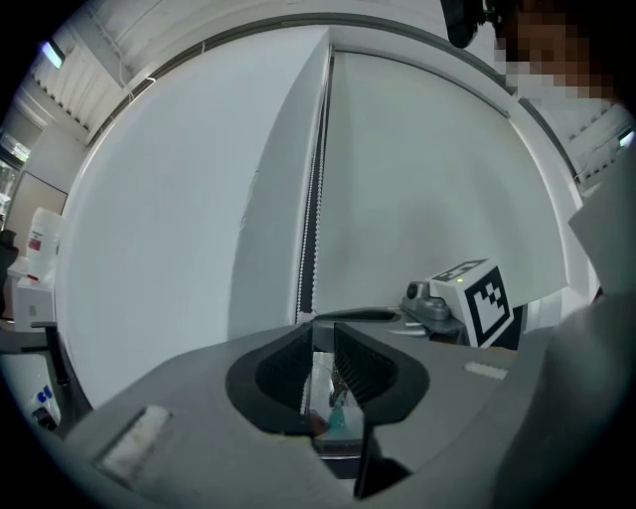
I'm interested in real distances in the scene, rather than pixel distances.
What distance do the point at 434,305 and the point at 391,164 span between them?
323 mm

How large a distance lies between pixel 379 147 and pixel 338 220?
0.230 metres

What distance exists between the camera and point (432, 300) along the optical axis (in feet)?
0.389

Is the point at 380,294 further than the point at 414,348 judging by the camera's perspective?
Yes

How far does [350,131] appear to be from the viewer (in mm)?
321

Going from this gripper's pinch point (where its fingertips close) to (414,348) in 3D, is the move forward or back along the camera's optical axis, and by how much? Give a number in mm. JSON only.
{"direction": "back", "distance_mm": 49}

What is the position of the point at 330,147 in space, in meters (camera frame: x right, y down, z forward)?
(0.027, -0.246, 0.308)

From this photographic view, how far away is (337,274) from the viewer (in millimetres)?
256

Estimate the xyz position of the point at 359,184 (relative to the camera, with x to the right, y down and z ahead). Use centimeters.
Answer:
(8.4, -14.2, 29.0)

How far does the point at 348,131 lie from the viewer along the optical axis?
321 mm

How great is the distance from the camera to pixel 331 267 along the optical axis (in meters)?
0.258

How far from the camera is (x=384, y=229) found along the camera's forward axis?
271mm

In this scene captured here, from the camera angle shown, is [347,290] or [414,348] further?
[347,290]

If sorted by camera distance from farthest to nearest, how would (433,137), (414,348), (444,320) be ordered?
(433,137) > (444,320) > (414,348)

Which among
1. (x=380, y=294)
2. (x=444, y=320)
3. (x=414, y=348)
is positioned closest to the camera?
(x=414, y=348)

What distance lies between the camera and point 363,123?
329 mm

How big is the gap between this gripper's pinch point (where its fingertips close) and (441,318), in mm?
96

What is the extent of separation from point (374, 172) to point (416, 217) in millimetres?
133

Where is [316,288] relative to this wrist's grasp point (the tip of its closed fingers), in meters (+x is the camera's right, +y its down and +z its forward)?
(-0.012, 0.008, 0.141)

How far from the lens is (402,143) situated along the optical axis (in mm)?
314

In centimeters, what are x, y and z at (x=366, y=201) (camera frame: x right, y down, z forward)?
(9.4, -10.3, 28.2)

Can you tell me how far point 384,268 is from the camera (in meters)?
0.257

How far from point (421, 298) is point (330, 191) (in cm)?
24.4

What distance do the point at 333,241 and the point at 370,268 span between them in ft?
0.271

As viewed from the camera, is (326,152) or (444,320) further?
(326,152)

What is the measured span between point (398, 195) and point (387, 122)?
261mm
